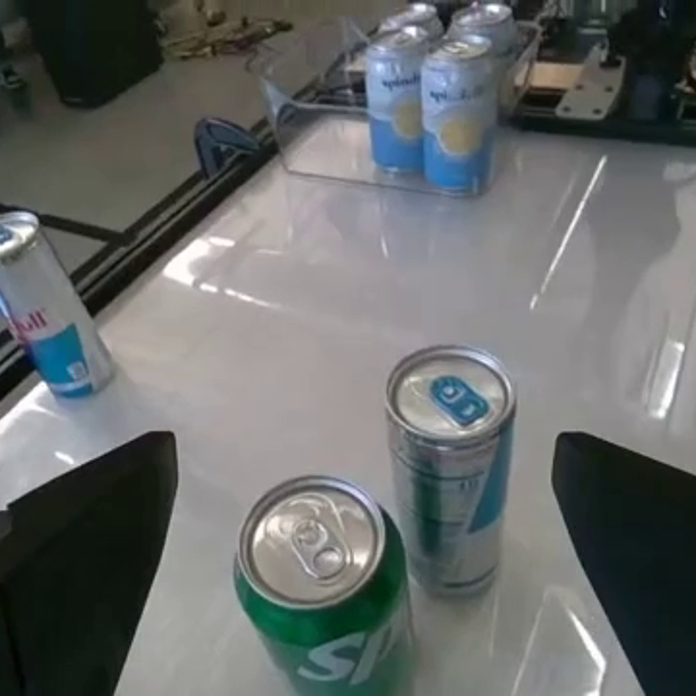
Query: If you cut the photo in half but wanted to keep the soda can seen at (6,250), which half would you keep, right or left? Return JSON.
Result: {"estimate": "left"}
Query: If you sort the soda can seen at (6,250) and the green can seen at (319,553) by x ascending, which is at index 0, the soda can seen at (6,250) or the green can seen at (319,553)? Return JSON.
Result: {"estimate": "the soda can"}
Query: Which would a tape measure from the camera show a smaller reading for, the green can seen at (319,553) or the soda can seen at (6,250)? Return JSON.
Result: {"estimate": "the green can"}
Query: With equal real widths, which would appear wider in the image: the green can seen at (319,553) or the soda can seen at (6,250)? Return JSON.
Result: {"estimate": "the green can"}
